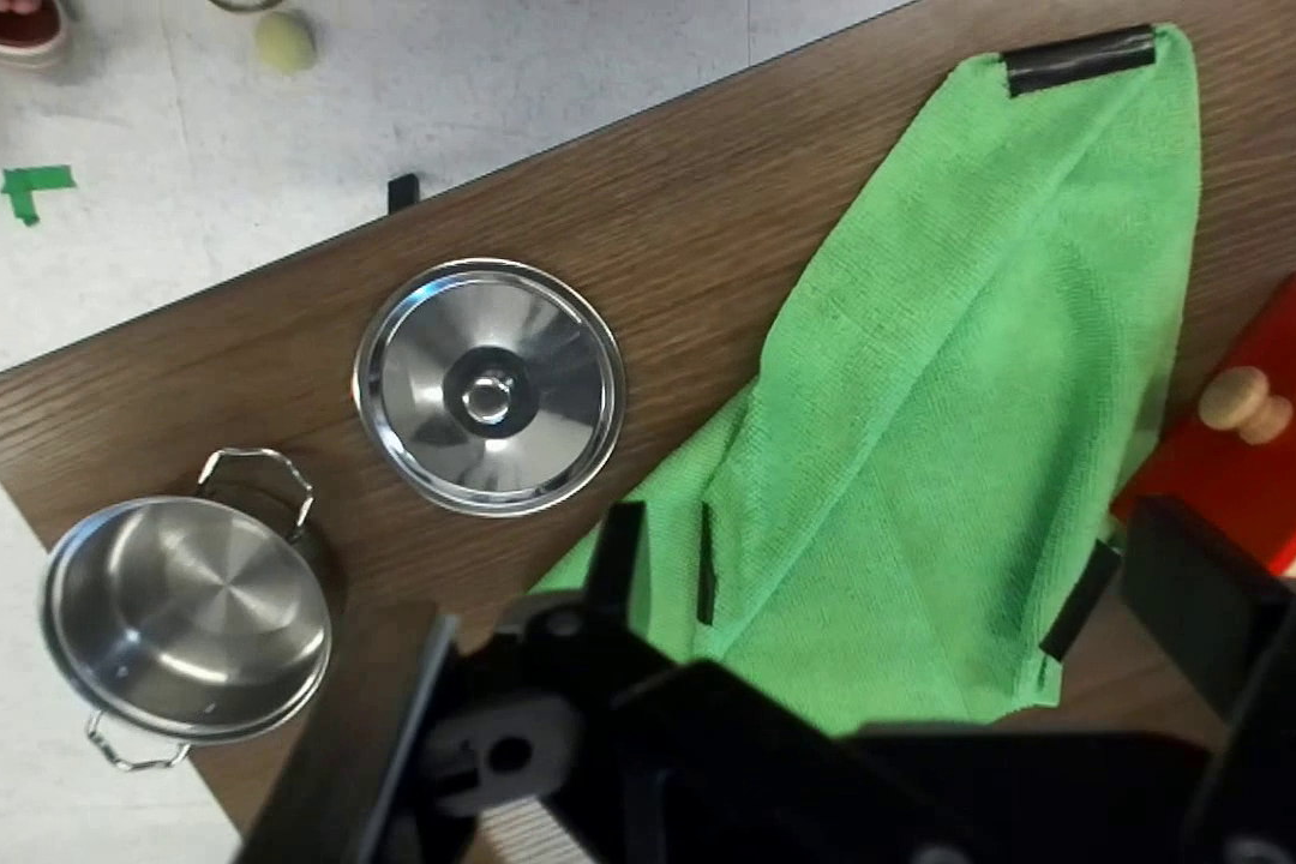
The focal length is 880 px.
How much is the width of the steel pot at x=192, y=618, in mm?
about 100 mm
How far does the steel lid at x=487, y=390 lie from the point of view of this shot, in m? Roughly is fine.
about 0.33 m
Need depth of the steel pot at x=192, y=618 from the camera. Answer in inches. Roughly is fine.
about 14 in
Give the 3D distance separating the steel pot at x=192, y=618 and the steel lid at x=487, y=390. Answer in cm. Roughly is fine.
about 16 cm
